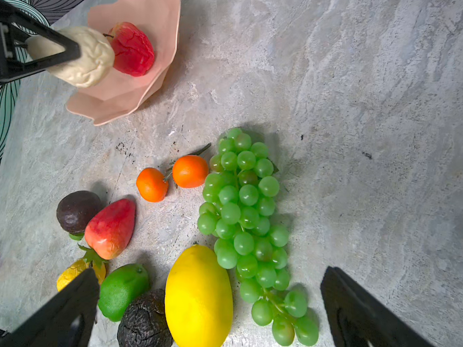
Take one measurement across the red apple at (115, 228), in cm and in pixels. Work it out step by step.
True size ≈ 5.5 cm
Edges: (99, 212), (129, 241)
Size in the image = √((129 − 99)² + (241 − 212)²) = 42 px
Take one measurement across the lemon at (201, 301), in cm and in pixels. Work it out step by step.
True size ≈ 6.2 cm
Edges: (165, 301), (232, 301)
Size in the image = 232 − 165 = 67 px
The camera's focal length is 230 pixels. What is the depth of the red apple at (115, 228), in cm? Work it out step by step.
Depth = focal length × true size / size in the image = 230 × 5.5 / 42 = 30.1 cm
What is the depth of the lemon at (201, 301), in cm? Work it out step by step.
Depth = focal length × true size / size in the image = 230 × 6.2 / 67 = 21.3 cm
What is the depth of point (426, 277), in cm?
17.3
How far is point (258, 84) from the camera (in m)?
0.286
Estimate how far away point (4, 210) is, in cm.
53.9
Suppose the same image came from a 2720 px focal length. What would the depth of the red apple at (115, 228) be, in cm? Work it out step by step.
Depth = focal length × true size / size in the image = 2720 × 5.5 / 42 = 356.2 cm
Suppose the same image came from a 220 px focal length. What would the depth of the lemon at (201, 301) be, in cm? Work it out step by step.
Depth = focal length × true size / size in the image = 220 × 6.2 / 67 = 20.4 cm
